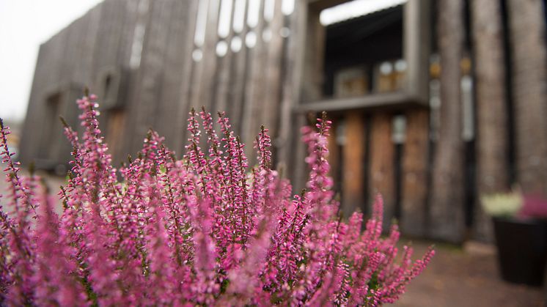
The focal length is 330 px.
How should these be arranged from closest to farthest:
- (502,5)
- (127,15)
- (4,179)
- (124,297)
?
(124,297) < (4,179) < (502,5) < (127,15)

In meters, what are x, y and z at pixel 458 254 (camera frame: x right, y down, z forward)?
(2.12, 1.16, 3.73)

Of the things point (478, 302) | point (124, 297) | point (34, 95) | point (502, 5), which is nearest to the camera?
point (124, 297)

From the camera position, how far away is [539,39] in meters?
3.67

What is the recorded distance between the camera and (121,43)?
8406 mm

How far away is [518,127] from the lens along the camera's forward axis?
376 centimetres

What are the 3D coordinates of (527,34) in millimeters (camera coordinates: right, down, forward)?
(2938, -1374, 3771)

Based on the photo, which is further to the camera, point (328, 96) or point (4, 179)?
point (328, 96)

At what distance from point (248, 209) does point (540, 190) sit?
3878mm

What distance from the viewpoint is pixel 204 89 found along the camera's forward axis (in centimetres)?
629

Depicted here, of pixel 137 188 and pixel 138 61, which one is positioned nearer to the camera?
pixel 137 188

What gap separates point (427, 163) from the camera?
13.7 ft

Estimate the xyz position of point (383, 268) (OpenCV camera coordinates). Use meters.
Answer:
(0.38, 0.39, 1.12)

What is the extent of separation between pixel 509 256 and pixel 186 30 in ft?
22.1

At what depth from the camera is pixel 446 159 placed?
4.04 metres

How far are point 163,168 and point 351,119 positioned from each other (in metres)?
4.11

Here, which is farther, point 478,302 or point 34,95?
point 34,95

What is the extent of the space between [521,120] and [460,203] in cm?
115

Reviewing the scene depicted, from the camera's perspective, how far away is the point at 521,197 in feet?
11.2

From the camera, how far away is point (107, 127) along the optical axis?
8.07 metres

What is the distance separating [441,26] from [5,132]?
4.94 metres

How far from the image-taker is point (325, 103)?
4.66 metres

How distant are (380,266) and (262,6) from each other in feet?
18.0
